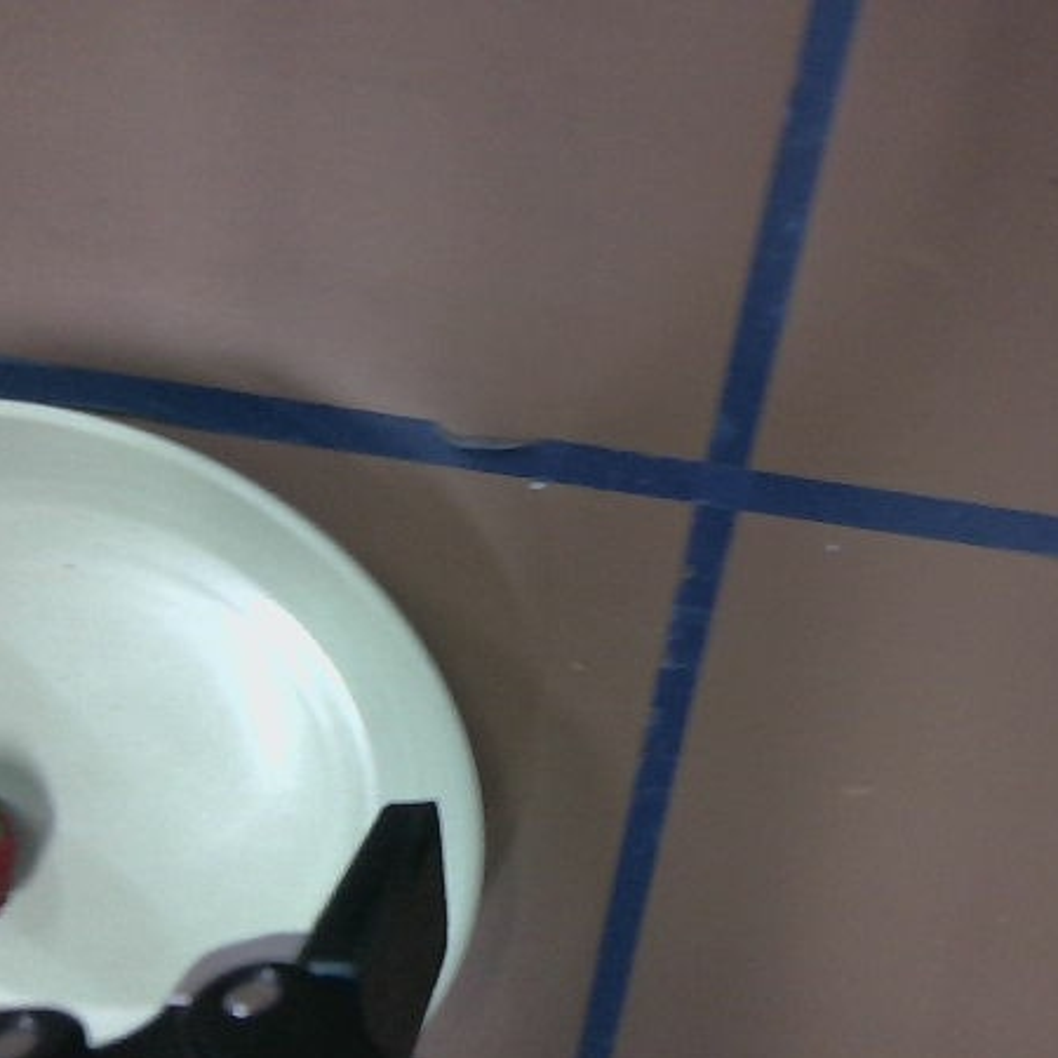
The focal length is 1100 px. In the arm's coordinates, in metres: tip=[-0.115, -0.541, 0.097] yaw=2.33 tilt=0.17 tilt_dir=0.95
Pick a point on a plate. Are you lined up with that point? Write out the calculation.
Plate: at (189, 692)
Where the gripper would land: (735, 572)
Offset right in the picture ~ -0.125 m
Offset up in the picture ~ -0.022 m
Picture right, in the arm's axes = (cos(yaw), sin(yaw)) = (cos(2.33), sin(2.33)) = (-0.688, 0.725)
Picture up, in the arm's axes = (-sin(yaw), cos(yaw)) = (-0.725, -0.688)
Move = offset right * picture right + offset up * picture up = -0.125 * (-0.688, 0.725) + (-0.022) * (-0.725, -0.688) = (0.102, -0.075) m
New position = tip + move = (-0.115, -0.541) + (0.102, -0.075) = (-0.013, -0.616) m
Length of the move = sqrt(0.102**2 + (-0.075)**2) = 0.127 m
Lined up (within 0.02 m)? 0.127 >= 0.02, so no
